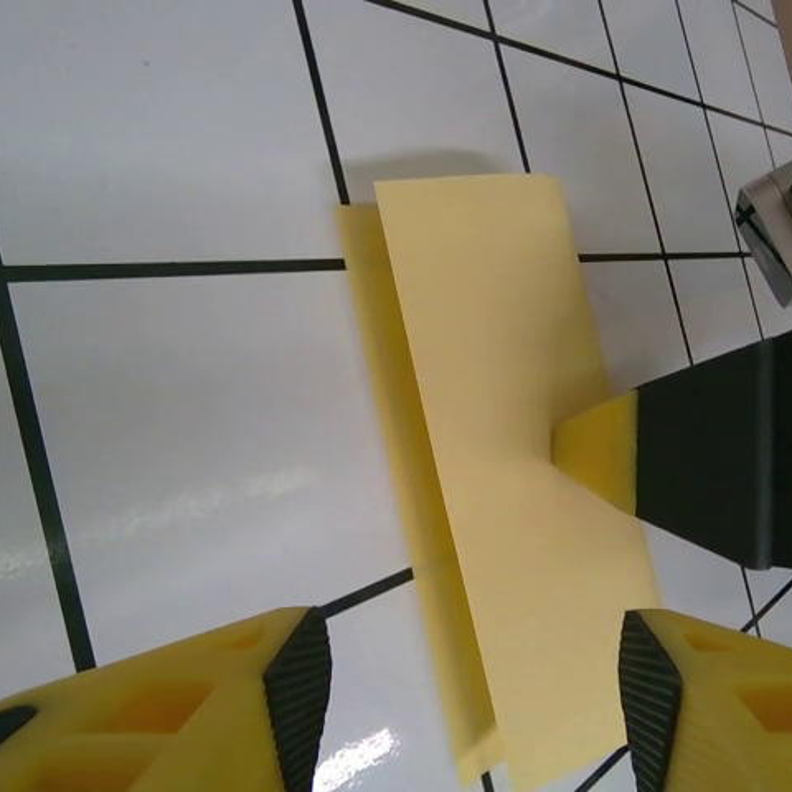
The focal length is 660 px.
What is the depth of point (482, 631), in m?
0.206
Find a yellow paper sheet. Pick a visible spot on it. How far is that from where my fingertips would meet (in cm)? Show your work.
Where the fingertips would meet: pixel (475, 637), depth ~ 9.4 cm
Yellow paper sheet: pixel (480, 248), depth ~ 22.9 cm
Ahead = object depth - fingertip depth = 22.9 - 9.4 = 13.5 cm
Right of the fingertips ~ 0.4 cm
Down from the fingertips ~ -8.7 cm
Straight-line distance = sqrt(ahead**2 + right**2 + down**2) = sqrt(13.5**2 + 0.4**2 + (-8.7)**2) = 16.1 cm
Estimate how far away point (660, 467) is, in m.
0.178
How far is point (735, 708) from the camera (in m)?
0.065
